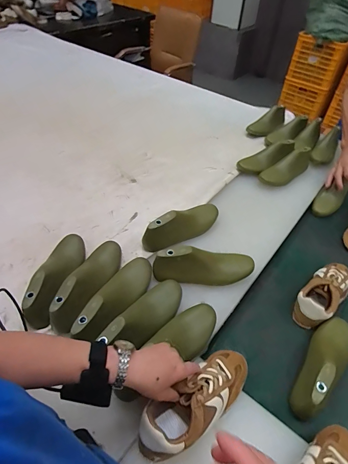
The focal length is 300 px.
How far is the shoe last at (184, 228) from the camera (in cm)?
74.9
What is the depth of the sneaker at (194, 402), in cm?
49.0
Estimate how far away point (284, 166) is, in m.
0.941
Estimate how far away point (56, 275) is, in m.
0.601
